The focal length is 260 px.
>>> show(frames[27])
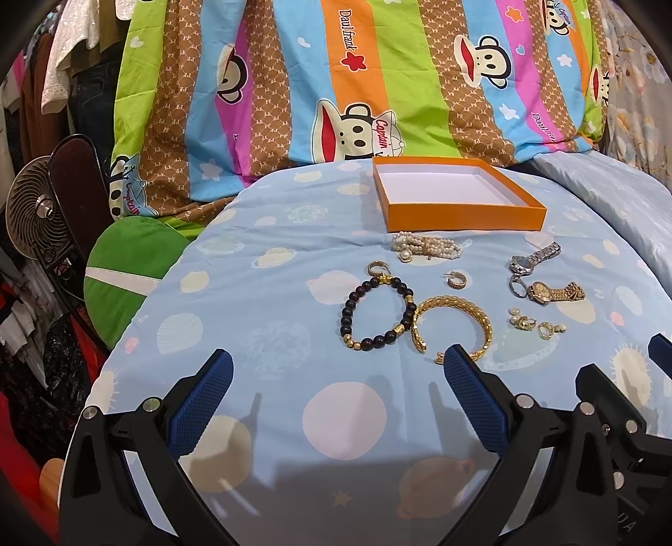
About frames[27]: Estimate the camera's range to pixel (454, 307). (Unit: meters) Pixel (454, 307) lies at roughly 0.182 metres from the camera.
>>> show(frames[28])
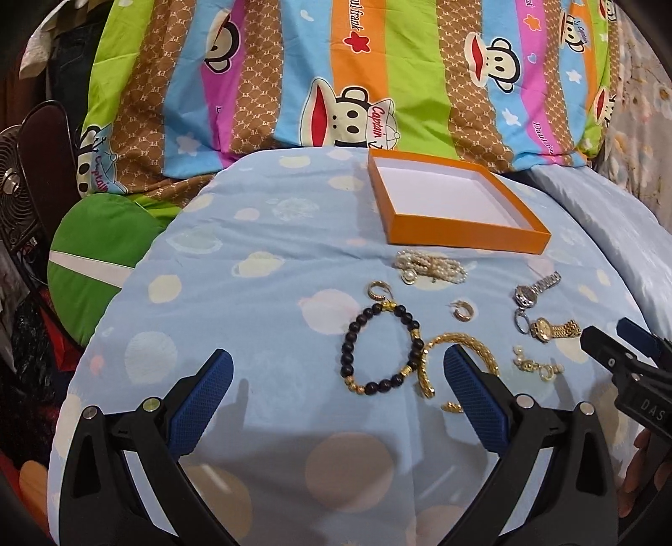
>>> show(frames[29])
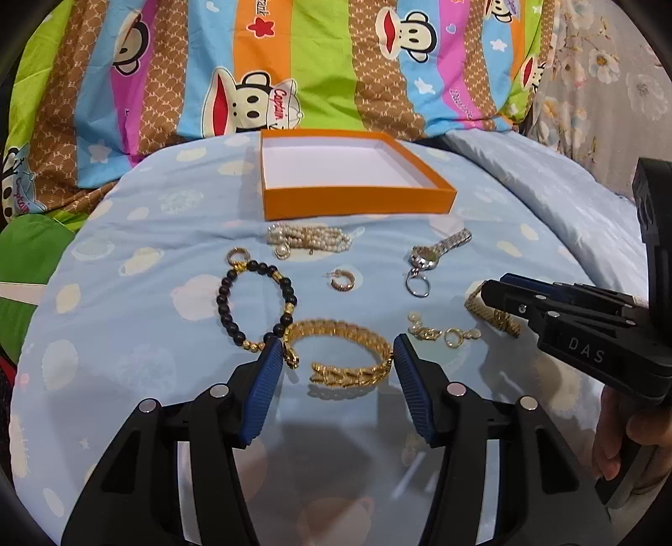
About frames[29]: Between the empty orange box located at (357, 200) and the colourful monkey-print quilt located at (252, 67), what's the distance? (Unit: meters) The distance of the empty orange box located at (357, 200) from the colourful monkey-print quilt located at (252, 67) is about 0.446 metres.
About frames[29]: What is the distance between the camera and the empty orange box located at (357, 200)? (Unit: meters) The empty orange box located at (357, 200) lies at roughly 0.237 metres from the camera.
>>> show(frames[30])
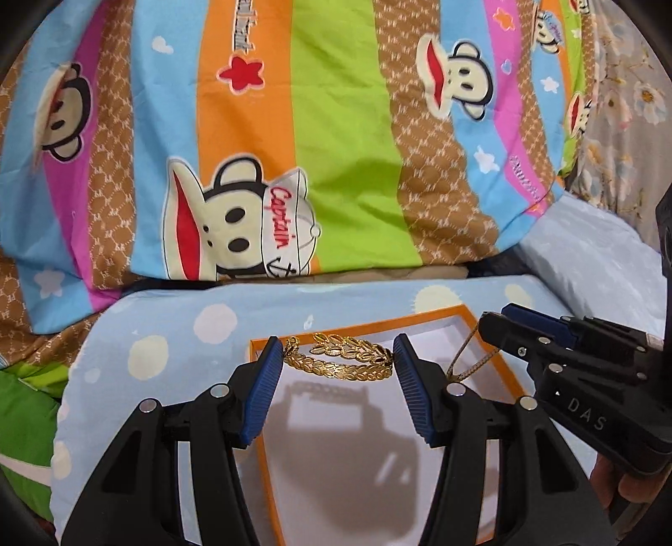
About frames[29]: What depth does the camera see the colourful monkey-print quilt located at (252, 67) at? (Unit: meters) The distance between the lens and the colourful monkey-print quilt located at (252, 67) is 0.399 metres.
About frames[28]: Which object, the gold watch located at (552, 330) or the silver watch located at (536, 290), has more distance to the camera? Of the gold watch located at (552, 330) and the silver watch located at (536, 290), the more remote from the camera is the silver watch.
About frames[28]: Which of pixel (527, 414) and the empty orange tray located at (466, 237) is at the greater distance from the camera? Of pixel (527, 414) and the empty orange tray located at (466, 237), the one farther from the camera is the empty orange tray located at (466, 237).
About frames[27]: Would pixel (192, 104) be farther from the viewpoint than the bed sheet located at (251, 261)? Yes
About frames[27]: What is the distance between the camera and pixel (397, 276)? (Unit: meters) The picture puts pixel (397, 276) at a depth of 0.218 metres.
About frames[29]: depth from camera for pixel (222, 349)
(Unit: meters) The depth of pixel (222, 349) is 0.141 metres.
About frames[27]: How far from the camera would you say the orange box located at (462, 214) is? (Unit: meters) The orange box located at (462, 214) has a depth from the camera of 0.249 metres.
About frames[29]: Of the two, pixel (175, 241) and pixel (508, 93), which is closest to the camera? Of pixel (508, 93) and pixel (175, 241), the one nearer the lens is pixel (175, 241).
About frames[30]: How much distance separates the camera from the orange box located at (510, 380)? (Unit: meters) The orange box located at (510, 380) lies at roughly 0.173 metres from the camera.
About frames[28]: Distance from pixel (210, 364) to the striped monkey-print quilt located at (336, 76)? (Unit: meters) The straight-line distance between the striped monkey-print quilt located at (336, 76) and pixel (210, 364) is 0.575 metres.
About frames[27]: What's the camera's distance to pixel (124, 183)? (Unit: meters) The estimated depth of pixel (124, 183) from the camera is 0.387 metres.
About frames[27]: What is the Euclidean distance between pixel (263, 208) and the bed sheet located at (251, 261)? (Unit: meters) The straight-line distance between pixel (263, 208) and the bed sheet located at (251, 261) is 0.131 metres.
